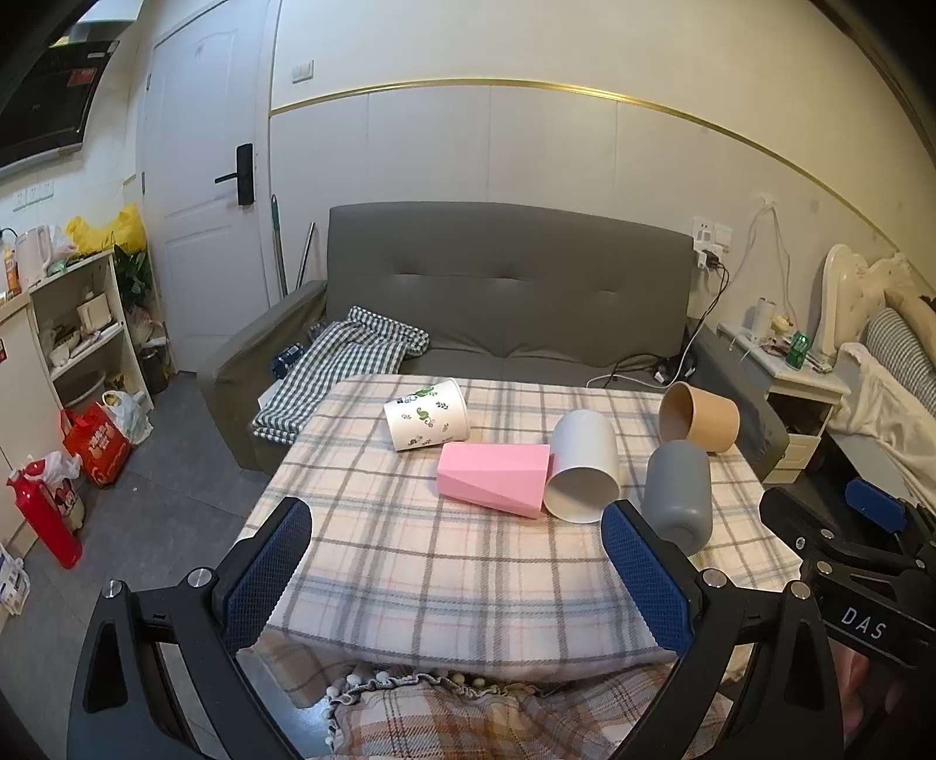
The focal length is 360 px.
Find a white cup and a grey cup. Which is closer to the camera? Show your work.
White cup: pixel (430, 415), depth ≈ 36.9 cm
Grey cup: pixel (677, 494), depth ≈ 25.7 cm
Compare the depths: 25.7 < 36.9
Closer to the camera: grey cup
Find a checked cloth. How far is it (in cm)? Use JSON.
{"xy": [410, 576], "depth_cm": 26.3}
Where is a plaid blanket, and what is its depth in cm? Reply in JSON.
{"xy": [362, 344], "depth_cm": 96.2}
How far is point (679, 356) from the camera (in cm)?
97.5
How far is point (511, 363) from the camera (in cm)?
103.5
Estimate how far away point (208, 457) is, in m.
1.079
